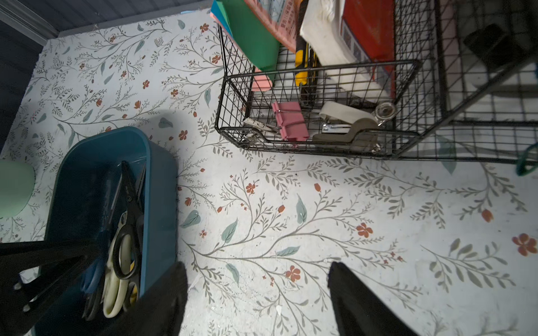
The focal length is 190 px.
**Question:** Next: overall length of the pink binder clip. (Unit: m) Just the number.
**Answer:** 0.051

